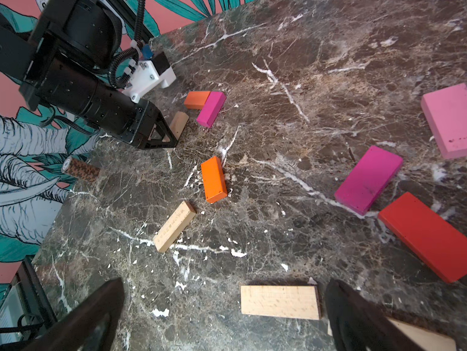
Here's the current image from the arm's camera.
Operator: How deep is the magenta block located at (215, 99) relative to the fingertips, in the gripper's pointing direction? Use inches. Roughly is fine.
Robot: Estimated 12 in.
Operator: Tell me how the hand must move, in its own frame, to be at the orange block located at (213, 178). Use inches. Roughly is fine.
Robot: It's 1 in to the left, 2 in down and 8 in forward in the gripper's frame.
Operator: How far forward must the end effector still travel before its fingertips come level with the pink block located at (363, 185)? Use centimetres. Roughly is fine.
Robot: That'd be 11 cm.
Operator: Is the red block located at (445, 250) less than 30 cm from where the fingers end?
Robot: Yes
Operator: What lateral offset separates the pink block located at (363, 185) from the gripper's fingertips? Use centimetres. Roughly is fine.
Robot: Probably 13 cm to the right.
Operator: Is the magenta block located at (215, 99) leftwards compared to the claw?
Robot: Yes
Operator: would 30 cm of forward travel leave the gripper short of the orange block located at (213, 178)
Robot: No
